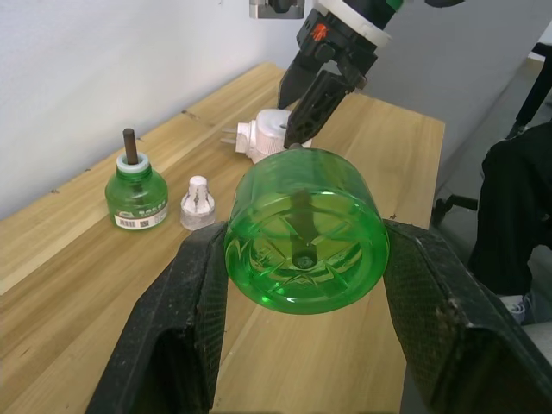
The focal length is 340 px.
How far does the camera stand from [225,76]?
523 millimetres

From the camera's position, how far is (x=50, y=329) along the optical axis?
0.199 meters

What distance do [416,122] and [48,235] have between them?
436 millimetres

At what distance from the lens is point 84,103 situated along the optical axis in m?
0.314

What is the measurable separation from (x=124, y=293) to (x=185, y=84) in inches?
12.22

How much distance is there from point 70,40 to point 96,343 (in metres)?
0.240

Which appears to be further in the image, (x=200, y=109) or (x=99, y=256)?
(x=200, y=109)

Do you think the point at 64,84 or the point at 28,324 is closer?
the point at 28,324

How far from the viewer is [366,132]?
424mm

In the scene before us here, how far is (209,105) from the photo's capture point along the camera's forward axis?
41.9 centimetres

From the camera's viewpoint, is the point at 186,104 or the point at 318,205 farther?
the point at 186,104

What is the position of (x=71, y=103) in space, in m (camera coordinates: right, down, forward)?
(-0.182, -0.089, 0.302)

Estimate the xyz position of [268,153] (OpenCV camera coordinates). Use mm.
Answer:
(-6, -47, 319)

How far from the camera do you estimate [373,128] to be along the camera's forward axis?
43.2 cm

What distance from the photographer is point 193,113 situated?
39.9 centimetres

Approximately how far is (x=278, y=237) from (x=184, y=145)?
0.287 m

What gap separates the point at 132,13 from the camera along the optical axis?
12.74 inches
